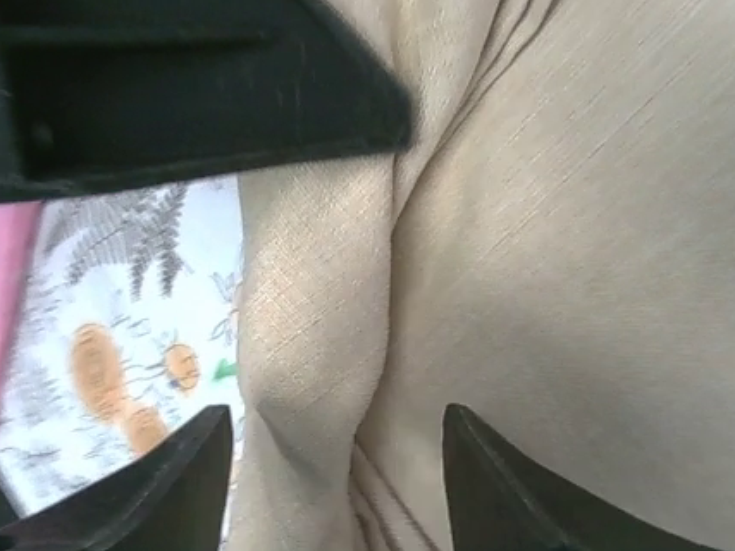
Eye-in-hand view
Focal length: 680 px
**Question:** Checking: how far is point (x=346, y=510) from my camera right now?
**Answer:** It's 17.8 centimeters away.

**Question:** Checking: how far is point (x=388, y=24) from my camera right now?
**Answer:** It's 14.1 centimeters away.

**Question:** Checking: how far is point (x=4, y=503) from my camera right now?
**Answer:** It's 33.9 centimeters away.

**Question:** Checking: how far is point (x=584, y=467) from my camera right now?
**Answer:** It's 15.0 centimeters away.

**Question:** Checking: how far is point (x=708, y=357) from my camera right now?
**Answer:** It's 13.4 centimeters away.

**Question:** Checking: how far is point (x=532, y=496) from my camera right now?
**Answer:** It's 9.0 centimeters away.

